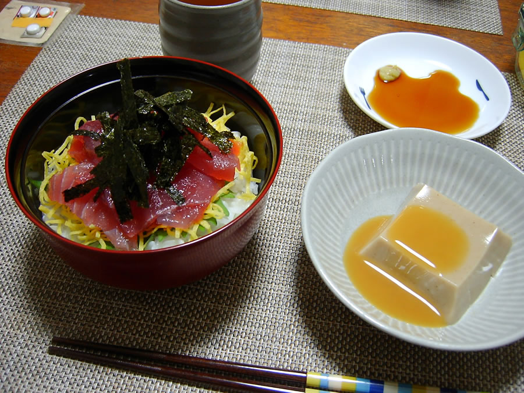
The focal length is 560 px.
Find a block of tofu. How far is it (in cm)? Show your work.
Location: (439, 250)
Edges: (385, 223), (492, 276)
Apparent size = sqrt((492 - 385)^2 + (276 - 223)^2) = 119 px
Physical size: about 5.8 cm
Distance from the camera = focal length * physical size / apparent size = 560 * 5.8 / 119 = 27.3 cm
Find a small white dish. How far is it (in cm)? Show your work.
Location: (425, 63)
Edges: (349, 54), (510, 92)
Apparent size = sqrt((510 - 349)^2 + (92 - 54)^2) = 165 px
Physical size: about 11.4 cm
Distance from the camera = focal length * physical size / apparent size = 560 * 11.4 / 165 = 38.7 cm
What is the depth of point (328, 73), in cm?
39.6
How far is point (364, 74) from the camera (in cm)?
38.1
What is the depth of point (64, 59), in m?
0.393
